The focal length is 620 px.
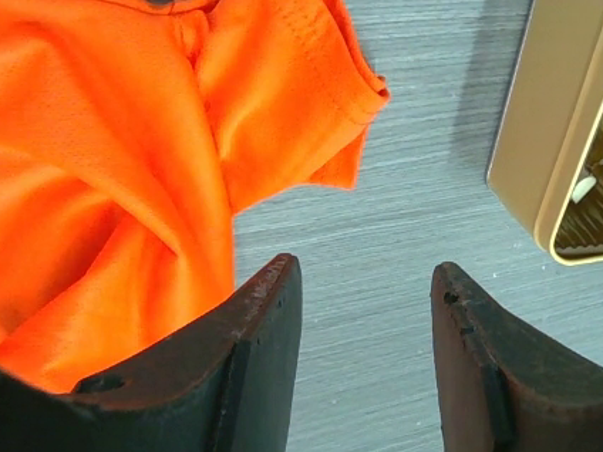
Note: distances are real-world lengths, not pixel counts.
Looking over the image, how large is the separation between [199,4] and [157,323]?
0.388ft

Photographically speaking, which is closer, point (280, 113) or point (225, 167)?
point (280, 113)

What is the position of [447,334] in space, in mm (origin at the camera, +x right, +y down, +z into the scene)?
(26, 19, 106)

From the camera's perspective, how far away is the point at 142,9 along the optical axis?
200mm

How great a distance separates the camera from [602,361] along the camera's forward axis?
0.447 m

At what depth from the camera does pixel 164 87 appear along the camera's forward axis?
21.1 centimetres

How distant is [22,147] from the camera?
209mm

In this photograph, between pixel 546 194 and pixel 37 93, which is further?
pixel 546 194

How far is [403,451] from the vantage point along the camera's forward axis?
0.435 metres

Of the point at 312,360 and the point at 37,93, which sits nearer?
the point at 37,93

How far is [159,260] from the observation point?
0.231 metres

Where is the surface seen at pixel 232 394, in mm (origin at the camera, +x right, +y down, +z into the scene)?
(-8, 21, 80)

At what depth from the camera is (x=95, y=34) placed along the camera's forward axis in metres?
0.199

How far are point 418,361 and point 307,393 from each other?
71 mm

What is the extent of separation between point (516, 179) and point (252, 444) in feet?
0.722

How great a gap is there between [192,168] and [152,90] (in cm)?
3.3

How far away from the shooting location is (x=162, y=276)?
0.234 m

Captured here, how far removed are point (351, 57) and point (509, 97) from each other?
0.339ft

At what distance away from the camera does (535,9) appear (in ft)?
0.815

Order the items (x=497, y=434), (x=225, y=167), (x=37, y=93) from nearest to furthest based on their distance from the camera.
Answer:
(x=497, y=434) → (x=37, y=93) → (x=225, y=167)

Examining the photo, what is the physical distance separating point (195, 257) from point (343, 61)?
3.50 inches

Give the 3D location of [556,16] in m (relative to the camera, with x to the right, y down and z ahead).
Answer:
(0.104, -0.086, 0.236)

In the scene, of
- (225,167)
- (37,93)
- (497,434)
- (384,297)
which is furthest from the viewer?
(384,297)
